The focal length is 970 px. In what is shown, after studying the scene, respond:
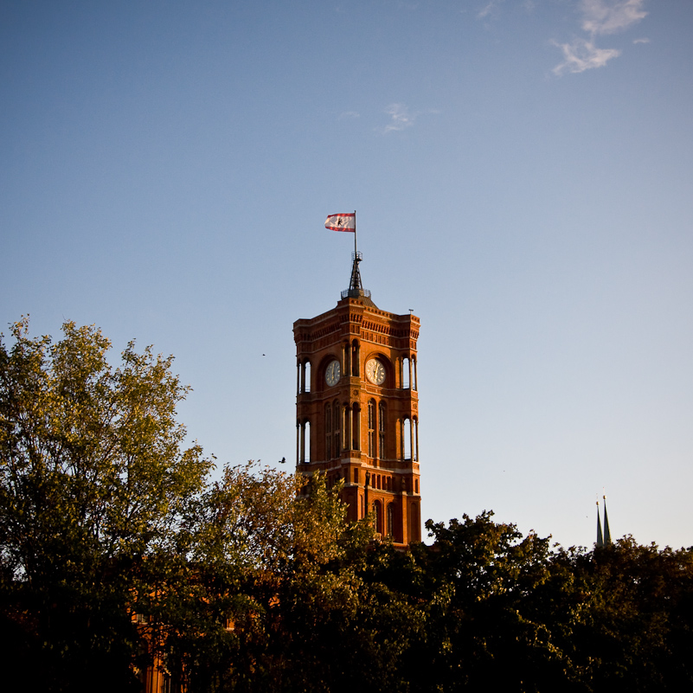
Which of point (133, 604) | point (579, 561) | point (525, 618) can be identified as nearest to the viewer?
point (133, 604)

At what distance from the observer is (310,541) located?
1457 inches

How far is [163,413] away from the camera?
36.4 meters

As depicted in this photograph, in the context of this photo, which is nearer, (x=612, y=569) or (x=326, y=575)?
(x=326, y=575)

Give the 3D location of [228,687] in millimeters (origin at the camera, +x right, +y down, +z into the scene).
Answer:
(-4018, 11641, 33094)

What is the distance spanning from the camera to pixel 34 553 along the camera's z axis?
3256 cm

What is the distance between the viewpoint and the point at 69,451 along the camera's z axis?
110ft

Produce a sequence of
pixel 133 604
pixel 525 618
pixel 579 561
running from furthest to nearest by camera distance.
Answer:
pixel 579 561 > pixel 525 618 > pixel 133 604

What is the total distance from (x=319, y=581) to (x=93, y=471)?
29.9ft

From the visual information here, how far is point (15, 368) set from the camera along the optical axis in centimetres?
3462

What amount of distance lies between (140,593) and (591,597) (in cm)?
2015

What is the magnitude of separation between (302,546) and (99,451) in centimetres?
867

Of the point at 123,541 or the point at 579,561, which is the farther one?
the point at 579,561

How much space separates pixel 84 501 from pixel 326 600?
31.3 ft

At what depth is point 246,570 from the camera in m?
35.1

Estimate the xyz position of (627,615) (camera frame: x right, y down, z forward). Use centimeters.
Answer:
(1259, 1204, 4338)

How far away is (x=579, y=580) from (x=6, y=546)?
24.3 m

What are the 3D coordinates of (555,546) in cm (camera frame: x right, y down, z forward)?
(1027, 985, 4775)

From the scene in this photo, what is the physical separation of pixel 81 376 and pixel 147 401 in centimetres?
257

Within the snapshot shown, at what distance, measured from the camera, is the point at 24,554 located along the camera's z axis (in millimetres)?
32562

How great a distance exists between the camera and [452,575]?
135 ft

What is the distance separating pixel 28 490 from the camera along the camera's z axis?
32.9 meters

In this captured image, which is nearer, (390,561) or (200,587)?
(200,587)
